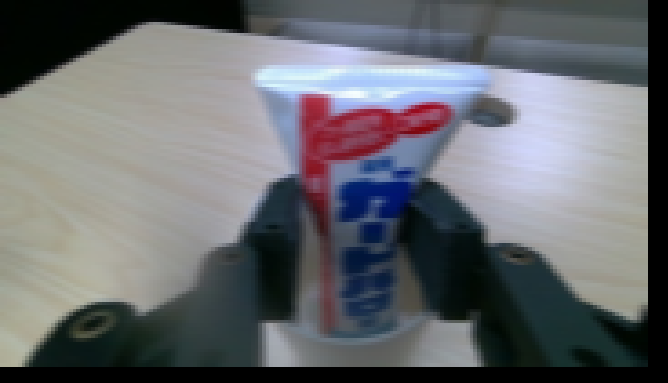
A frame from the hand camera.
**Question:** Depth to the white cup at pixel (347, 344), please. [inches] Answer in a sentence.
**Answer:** The photo places the white cup at pixel (347, 344) at a depth of 3.4 inches.

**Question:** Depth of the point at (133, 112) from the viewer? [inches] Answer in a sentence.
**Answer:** The camera is separated from the point at (133, 112) by 14.6 inches.

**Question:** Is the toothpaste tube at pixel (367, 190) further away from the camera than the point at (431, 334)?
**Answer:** No.

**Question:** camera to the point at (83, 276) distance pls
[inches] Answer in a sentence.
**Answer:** Seen from the camera, the point at (83, 276) lies at a depth of 9.1 inches.

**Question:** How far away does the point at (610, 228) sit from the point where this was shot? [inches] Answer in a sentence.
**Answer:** The point at (610, 228) appears at a camera distance of 8.7 inches.

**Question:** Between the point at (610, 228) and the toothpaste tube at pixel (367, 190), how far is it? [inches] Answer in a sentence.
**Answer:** The distance separating the toothpaste tube at pixel (367, 190) and the point at (610, 228) is roughly 8.9 inches.

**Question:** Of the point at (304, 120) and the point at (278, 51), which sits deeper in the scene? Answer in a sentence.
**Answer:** Ranking the point at (304, 120) and the point at (278, 51) by depth, the farther comes out as the point at (278, 51).

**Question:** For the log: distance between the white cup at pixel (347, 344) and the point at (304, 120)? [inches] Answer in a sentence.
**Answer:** The segment joining the white cup at pixel (347, 344) and the point at (304, 120) has a length of 2.3 inches.

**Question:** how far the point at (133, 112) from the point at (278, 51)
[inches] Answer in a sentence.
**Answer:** The Euclidean distance from the point at (133, 112) to the point at (278, 51) measures 7.6 inches.

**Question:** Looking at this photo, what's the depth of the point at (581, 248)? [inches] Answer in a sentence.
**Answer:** The point at (581, 248) lies at roughly 8.4 inches from the camera.

